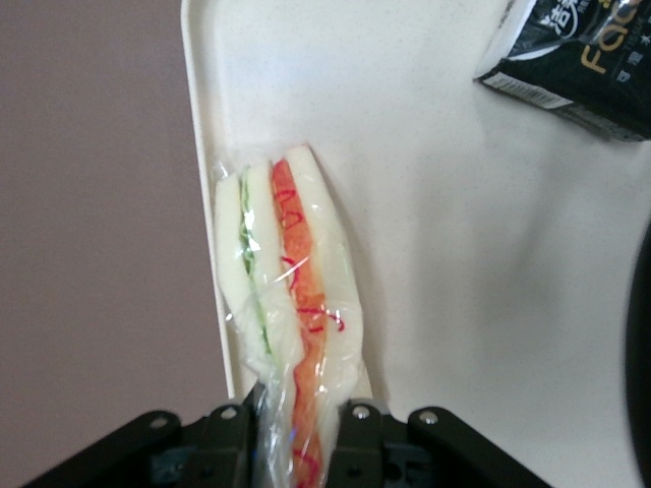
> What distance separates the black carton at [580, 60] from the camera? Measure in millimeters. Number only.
140
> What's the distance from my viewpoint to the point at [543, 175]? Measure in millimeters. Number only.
177
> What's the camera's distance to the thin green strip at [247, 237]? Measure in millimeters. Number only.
161
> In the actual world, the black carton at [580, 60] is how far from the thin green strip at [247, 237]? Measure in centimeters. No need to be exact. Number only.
14
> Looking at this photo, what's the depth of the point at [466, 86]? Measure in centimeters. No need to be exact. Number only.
17
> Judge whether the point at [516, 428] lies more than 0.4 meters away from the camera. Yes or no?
no
